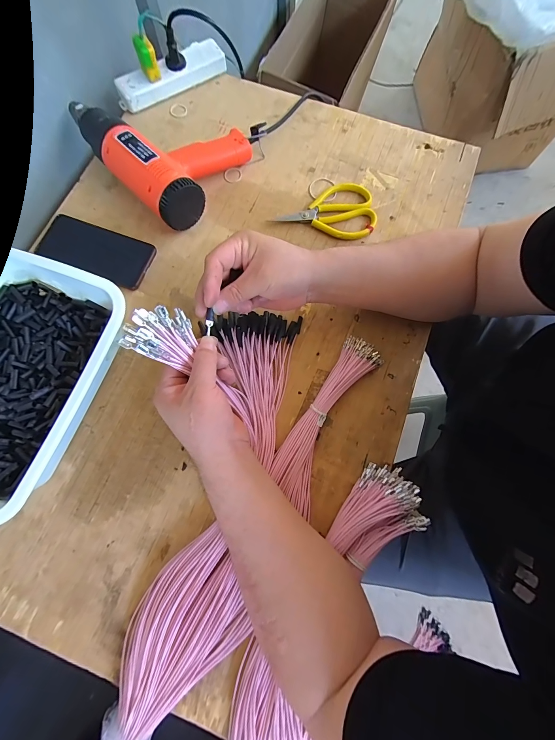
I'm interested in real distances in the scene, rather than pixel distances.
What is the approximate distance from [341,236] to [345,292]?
0.146m

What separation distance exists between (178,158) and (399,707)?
24.84 inches

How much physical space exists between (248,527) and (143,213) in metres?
0.472

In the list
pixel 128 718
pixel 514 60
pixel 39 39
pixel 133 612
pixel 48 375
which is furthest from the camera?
pixel 514 60

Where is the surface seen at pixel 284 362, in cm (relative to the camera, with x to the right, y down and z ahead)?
(1.0, -1.0, 41.3)

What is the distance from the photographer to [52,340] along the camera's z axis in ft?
1.299

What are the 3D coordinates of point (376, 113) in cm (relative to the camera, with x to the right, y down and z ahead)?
(52.1, -135.4, 158.1)

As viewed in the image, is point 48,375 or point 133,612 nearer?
point 133,612

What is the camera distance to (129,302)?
0.432m

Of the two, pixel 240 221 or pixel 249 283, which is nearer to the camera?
pixel 249 283

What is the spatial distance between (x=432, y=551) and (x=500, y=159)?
157.8cm

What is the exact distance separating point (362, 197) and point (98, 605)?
65.3cm

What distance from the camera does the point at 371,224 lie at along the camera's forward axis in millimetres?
470

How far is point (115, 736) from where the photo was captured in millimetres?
289

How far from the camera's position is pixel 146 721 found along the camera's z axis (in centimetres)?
29.2

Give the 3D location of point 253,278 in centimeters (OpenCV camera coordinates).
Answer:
(-2.5, -9.5, 31.0)

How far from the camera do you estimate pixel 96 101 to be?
0.516 m

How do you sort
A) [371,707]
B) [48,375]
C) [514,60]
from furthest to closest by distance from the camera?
[514,60] > [48,375] > [371,707]

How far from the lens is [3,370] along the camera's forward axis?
15.15 inches

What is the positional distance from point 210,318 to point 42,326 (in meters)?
0.257

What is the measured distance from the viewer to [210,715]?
316mm

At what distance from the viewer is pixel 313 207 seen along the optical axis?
18.45 inches

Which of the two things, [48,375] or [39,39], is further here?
[39,39]
